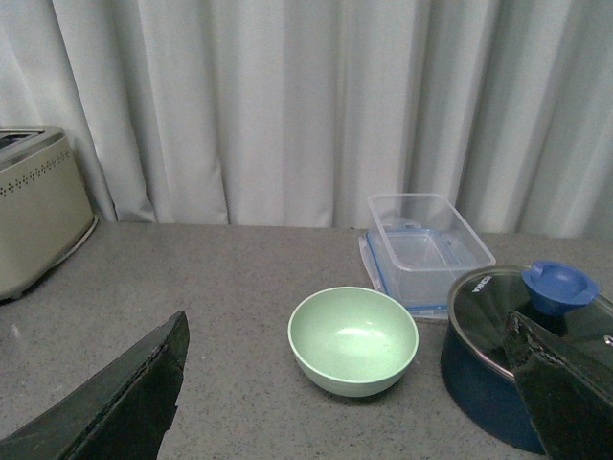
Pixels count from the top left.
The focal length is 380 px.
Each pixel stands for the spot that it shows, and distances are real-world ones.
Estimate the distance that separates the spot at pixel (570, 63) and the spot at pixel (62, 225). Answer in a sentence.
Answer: It's about 0.807 meters.
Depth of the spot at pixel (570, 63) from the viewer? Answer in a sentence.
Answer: That's 0.555 meters.
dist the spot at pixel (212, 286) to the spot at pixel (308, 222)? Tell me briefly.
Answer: Best guess: 0.218 meters.
